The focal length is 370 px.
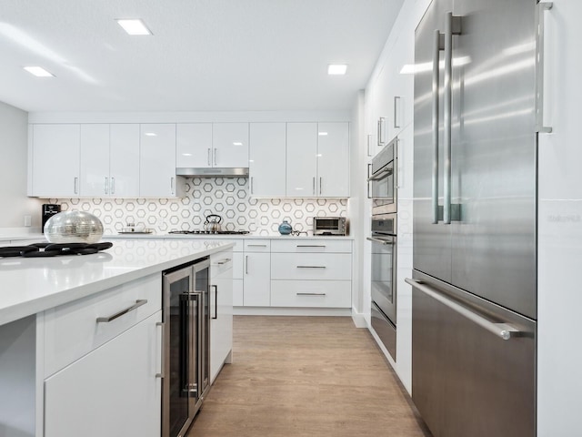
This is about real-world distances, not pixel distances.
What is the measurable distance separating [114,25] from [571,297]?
2950mm

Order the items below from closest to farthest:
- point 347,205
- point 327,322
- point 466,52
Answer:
1. point 466,52
2. point 327,322
3. point 347,205

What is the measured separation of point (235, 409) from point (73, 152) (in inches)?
158

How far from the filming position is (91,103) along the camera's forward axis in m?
4.24

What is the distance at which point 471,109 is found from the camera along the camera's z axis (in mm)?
1233

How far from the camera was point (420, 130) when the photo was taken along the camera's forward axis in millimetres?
1784

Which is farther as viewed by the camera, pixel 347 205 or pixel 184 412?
pixel 347 205

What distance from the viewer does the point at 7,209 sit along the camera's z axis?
4.34m

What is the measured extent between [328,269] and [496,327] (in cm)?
316

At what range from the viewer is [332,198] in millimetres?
4723

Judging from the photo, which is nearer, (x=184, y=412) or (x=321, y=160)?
(x=184, y=412)

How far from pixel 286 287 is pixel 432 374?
2627 millimetres

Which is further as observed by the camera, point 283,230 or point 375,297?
point 283,230

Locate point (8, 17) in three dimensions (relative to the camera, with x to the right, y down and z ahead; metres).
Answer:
(-1.89, -1.34, 2.47)

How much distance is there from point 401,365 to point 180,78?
121 inches

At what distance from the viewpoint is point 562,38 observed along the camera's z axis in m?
0.81

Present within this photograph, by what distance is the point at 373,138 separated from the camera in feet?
10.5

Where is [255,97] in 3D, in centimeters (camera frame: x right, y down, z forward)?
(-39, -131, 402)

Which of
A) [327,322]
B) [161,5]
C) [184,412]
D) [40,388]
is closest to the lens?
[40,388]

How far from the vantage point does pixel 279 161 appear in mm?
4449

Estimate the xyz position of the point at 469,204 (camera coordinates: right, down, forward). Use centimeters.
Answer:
(60, -5, 125)

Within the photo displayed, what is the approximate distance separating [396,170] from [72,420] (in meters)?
1.99

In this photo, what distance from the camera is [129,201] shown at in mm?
4914
